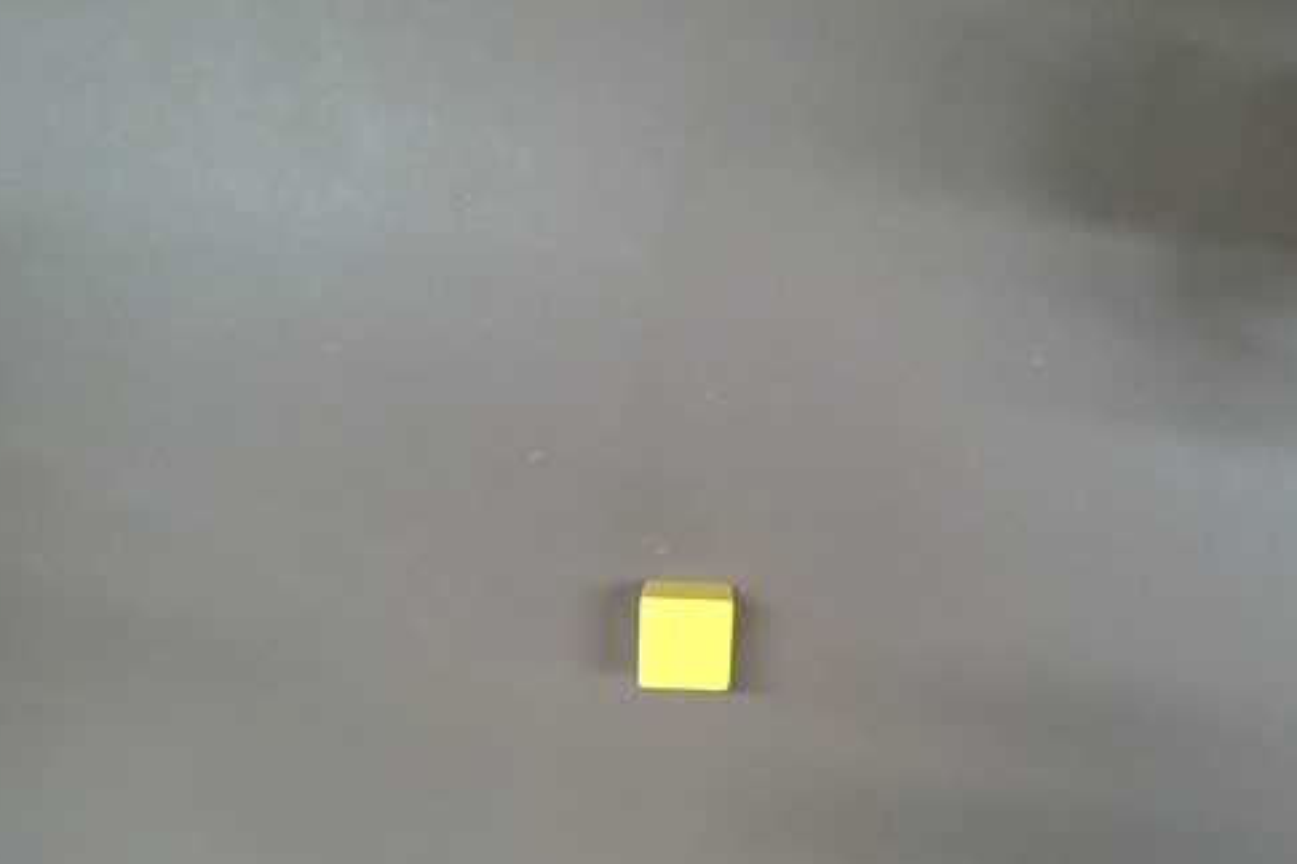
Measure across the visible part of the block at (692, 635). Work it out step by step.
Actual span ≈ 5.1 cm
Edge pixels: (637, 635), (734, 635)
Apparent span = 734 - 637 = 97 px
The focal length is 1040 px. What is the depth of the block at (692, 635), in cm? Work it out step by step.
Depth = focal length × actual span / apparent span = 1040 × 5.1 / 97 = 54.7 cm
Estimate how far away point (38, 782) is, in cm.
63.3
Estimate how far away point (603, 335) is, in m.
0.58
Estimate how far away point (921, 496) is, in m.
0.59
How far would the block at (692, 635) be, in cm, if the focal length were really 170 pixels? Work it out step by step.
Depth = focal length × actual span / apparent span = 170 × 5.1 / 97 = 8.9 cm
